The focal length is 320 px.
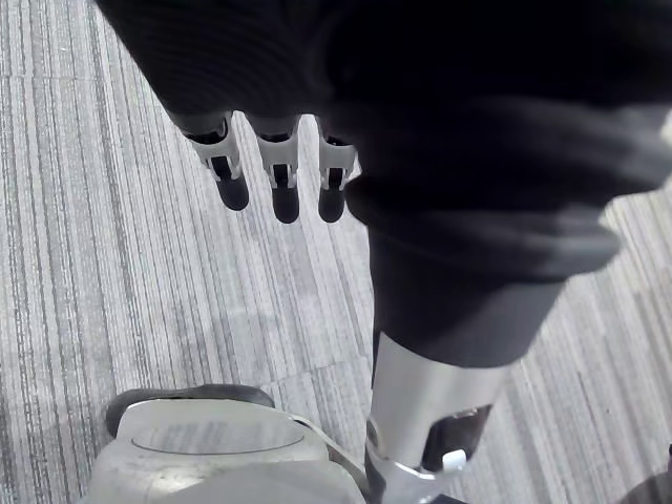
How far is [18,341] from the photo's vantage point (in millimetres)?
320

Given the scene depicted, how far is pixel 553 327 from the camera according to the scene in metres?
0.65

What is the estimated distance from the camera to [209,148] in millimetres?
128

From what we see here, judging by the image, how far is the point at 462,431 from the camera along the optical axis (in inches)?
3.08

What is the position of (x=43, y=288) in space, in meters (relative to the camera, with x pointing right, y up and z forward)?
(-0.321, -0.028, 0.338)

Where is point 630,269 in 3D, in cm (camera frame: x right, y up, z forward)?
(75.1, -2.0, 82.9)

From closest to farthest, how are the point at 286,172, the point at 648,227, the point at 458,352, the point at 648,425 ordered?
the point at 458,352 < the point at 286,172 < the point at 648,425 < the point at 648,227

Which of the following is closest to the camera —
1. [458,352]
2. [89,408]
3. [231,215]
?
[458,352]

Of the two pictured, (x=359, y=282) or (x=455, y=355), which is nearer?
(x=455, y=355)

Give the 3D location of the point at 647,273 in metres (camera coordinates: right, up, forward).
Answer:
(0.830, -0.032, 0.863)

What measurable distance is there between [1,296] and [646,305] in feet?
4.10

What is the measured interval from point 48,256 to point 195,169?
190 millimetres

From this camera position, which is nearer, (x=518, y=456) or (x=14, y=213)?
(x=14, y=213)

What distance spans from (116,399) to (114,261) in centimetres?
15.2

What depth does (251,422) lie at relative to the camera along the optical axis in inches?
9.39

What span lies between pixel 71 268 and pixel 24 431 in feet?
0.55

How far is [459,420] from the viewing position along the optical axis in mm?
76

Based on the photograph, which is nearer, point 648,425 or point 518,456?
point 518,456

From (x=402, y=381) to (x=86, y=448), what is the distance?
1.337ft

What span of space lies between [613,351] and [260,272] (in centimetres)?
80.4

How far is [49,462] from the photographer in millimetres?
310

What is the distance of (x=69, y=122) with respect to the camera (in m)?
0.38

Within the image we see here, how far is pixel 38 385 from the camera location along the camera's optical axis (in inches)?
12.56
